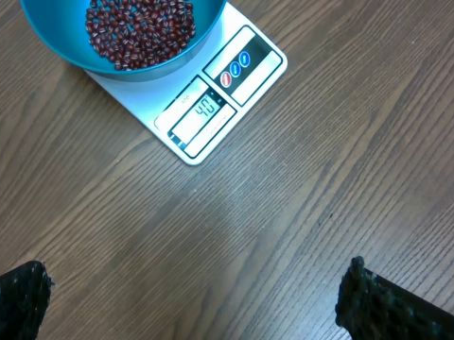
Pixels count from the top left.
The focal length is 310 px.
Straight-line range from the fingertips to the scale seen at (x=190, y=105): twenty-four centimetres.
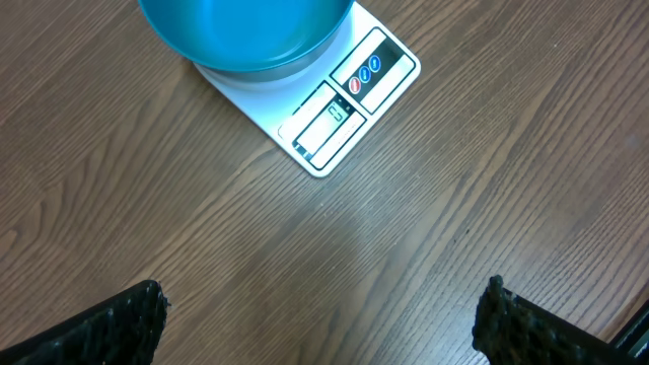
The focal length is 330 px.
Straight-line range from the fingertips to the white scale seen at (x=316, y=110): twenty-four centimetres.
